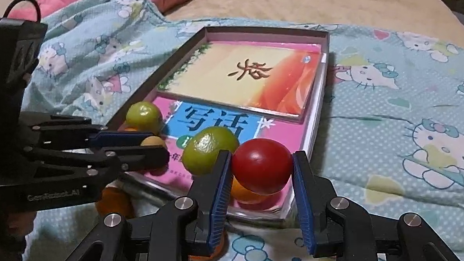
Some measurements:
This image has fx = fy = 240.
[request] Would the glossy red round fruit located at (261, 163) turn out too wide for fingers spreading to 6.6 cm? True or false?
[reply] False
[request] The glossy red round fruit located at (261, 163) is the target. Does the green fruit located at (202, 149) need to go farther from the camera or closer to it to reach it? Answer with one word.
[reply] Closer
